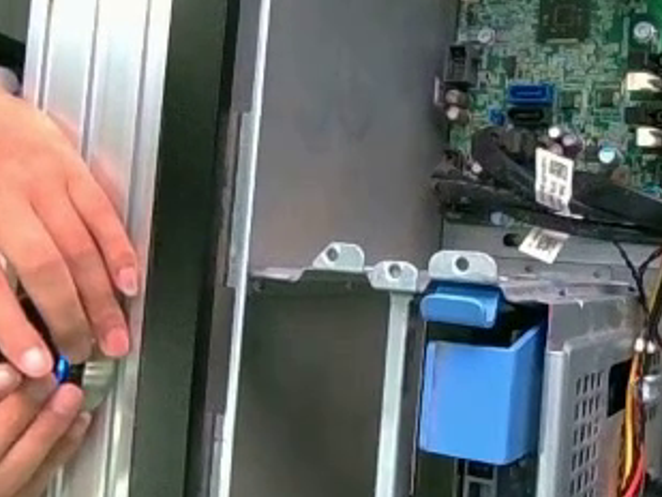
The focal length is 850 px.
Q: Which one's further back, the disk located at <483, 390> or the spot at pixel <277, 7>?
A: the spot at pixel <277, 7>
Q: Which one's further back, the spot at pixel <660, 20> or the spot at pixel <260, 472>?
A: the spot at pixel <660, 20>
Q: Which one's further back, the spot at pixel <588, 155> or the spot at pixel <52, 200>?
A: the spot at pixel <52, 200>
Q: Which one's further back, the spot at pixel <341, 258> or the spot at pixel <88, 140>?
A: the spot at pixel <88, 140>
